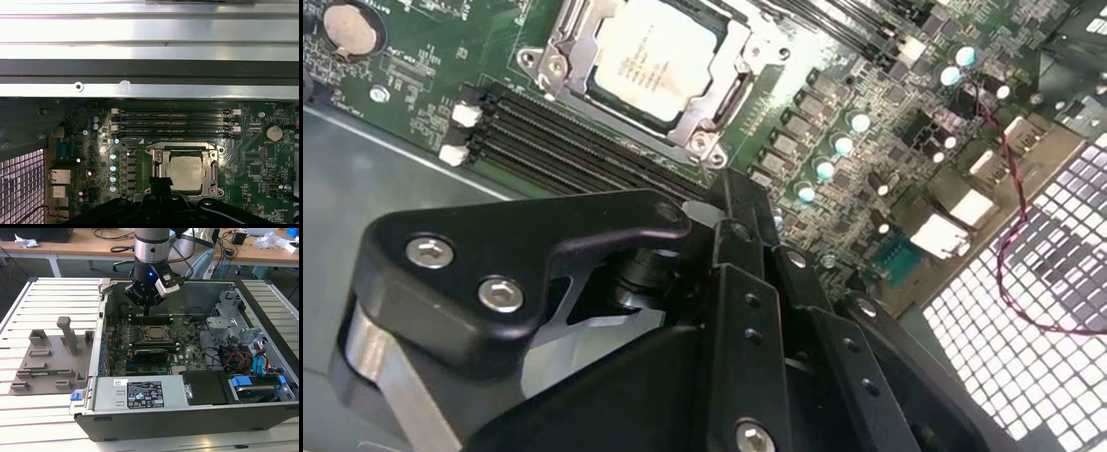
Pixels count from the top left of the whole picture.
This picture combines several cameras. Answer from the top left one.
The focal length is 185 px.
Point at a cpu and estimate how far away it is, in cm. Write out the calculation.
Position in the image: (185, 172)
Opposite edges: (167, 173), (203, 173)
Span in the image = 203 - 167 = 36 px
Actual span: about 4.7 cm
Depth = focal length * actual span / span in the image = 185 * 4.7 / 36 = 24.2 cm
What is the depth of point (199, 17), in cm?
26.8
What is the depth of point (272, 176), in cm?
24.3
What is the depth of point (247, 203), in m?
0.243
